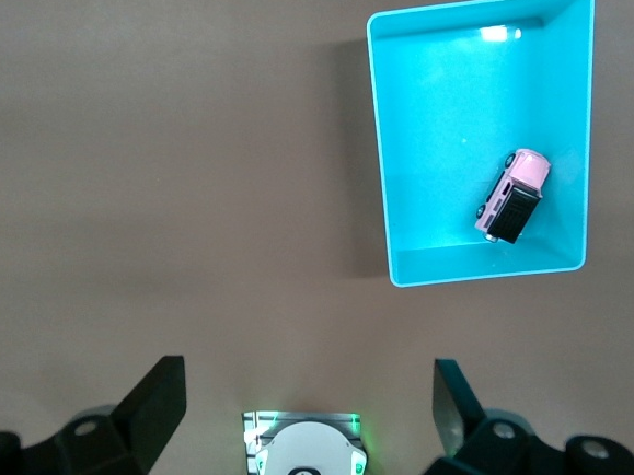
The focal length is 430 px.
The toy @ (505, 212) lies ahead of the gripper tips, along the gripper axis, by 0.338 metres.
Lining my fingers up with the toy @ (505, 212) takes a sideways move of 0.208 metres right.
To aim directly at the toy @ (505, 212), the end effector must shift, in its own camera frame, up.
